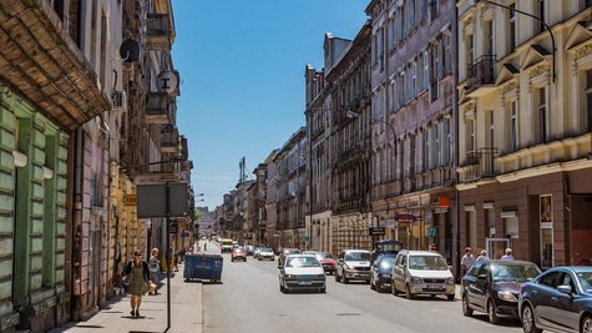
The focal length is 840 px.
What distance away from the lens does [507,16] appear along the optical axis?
32358 millimetres

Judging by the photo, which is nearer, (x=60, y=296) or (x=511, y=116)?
(x=60, y=296)

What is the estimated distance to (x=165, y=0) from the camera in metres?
56.3

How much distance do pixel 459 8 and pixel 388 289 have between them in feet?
42.9

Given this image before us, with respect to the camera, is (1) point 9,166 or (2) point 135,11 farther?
(2) point 135,11

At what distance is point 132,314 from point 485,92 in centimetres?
1912

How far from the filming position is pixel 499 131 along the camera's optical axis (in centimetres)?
3311

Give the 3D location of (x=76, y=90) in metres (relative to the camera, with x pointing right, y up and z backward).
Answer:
(-4.18, 1.45, -15.93)

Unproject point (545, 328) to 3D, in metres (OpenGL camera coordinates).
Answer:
(4.99, -3.25, -17.13)

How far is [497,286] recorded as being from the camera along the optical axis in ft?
67.4

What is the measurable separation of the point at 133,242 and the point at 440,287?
581 inches

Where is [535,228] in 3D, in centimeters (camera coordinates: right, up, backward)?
(829, -216, -2958)

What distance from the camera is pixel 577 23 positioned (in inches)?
985

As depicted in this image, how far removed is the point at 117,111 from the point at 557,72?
14.3 m

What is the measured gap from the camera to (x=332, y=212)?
253 feet

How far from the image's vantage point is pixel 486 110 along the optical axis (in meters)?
34.7

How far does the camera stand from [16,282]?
1442 cm

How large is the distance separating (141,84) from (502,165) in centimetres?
1704

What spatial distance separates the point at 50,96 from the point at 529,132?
63.5 ft

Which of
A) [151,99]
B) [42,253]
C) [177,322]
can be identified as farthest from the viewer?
[151,99]

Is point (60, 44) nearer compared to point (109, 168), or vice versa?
point (60, 44)

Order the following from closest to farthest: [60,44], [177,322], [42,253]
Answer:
[60,44] < [42,253] < [177,322]

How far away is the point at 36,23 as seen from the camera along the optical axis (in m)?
11.3
